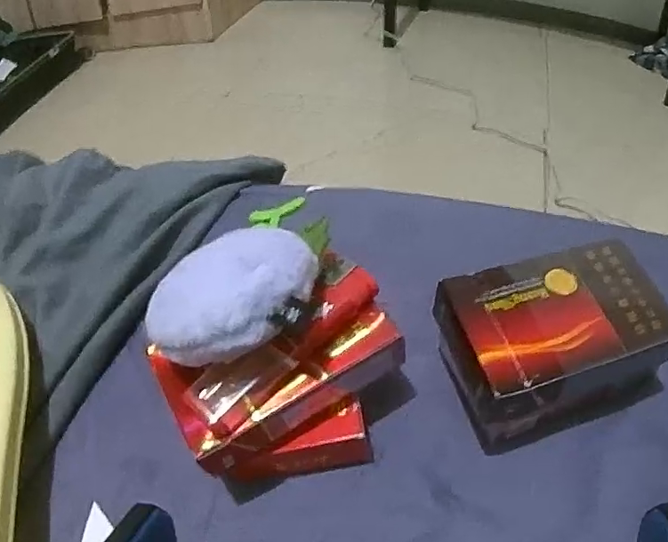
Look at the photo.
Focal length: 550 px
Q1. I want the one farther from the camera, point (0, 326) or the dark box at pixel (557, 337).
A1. point (0, 326)

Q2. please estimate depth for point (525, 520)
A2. 183 millimetres

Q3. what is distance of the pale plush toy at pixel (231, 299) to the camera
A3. 168 millimetres

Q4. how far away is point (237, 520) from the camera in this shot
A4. 198 millimetres

